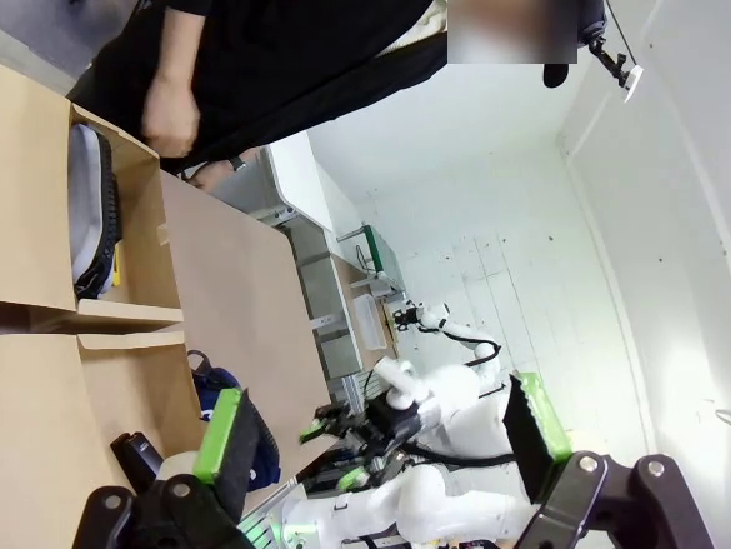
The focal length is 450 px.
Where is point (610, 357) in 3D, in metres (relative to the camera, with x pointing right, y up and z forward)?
(1.873, -0.628, 3.083)

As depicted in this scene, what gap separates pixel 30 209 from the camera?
0.332 m

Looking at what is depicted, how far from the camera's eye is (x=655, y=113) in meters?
2.126

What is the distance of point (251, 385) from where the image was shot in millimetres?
827

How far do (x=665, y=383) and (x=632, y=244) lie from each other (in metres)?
1.024

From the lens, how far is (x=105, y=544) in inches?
2.70

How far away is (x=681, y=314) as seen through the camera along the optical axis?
236.7 centimetres

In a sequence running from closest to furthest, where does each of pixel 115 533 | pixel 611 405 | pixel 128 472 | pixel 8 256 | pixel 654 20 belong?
pixel 115 533
pixel 8 256
pixel 128 472
pixel 654 20
pixel 611 405

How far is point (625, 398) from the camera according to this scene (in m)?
3.001

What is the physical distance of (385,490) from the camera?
97.3cm

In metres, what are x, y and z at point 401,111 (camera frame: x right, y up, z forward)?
(0.234, 1.039, 2.772)

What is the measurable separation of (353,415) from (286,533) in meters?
0.511

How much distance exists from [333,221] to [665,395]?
262.5 centimetres

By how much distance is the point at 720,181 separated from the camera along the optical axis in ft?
5.765

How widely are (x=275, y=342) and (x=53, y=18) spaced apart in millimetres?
1643

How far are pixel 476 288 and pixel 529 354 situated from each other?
0.635 metres

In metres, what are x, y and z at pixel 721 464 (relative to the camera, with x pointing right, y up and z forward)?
(2.241, -1.186, 2.024)

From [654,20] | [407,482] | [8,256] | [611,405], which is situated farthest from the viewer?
[611,405]

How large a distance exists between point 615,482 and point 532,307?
336.7 cm

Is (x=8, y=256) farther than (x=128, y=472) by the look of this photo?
No

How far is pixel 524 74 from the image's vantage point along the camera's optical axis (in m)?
2.629

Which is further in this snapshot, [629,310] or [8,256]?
[629,310]

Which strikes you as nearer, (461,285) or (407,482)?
(407,482)
